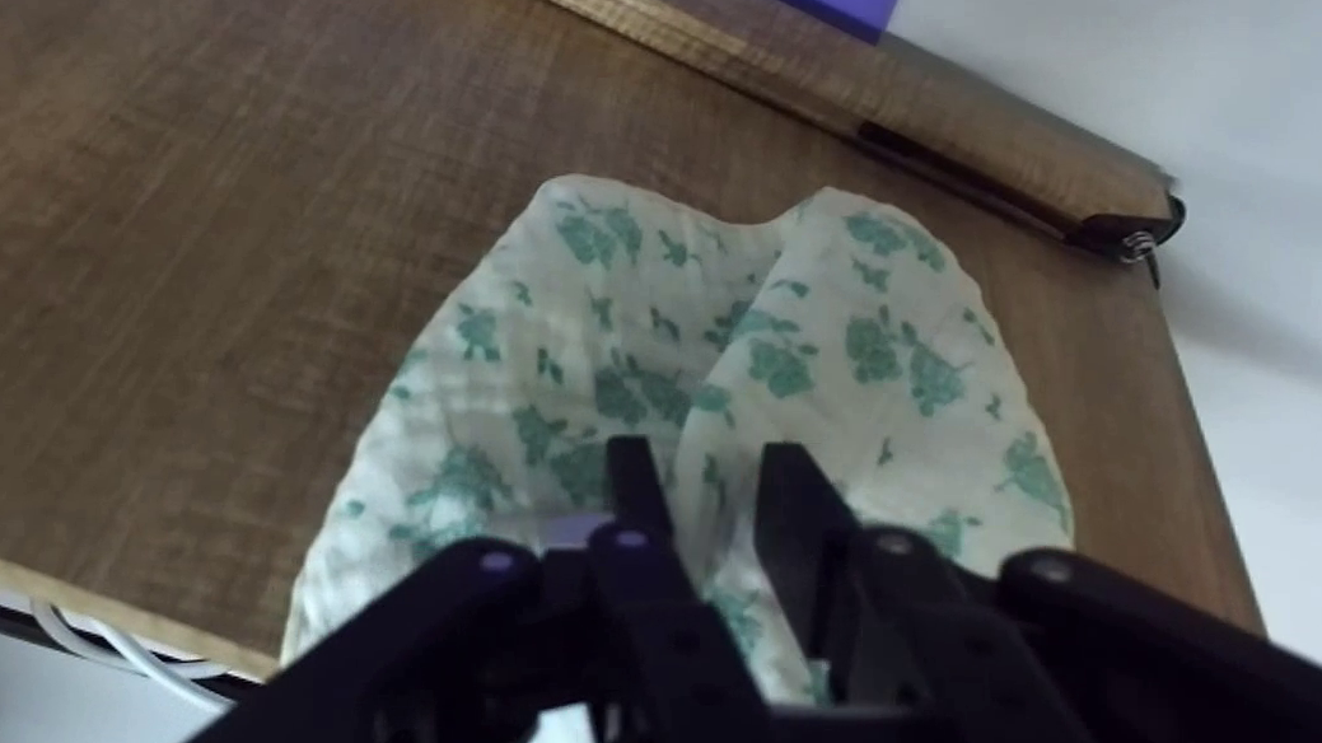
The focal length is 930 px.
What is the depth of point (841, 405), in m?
0.181
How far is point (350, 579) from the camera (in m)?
0.161
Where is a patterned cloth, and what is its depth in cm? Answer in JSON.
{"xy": [664, 325], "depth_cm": 20.5}
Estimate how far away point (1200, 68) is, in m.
0.320
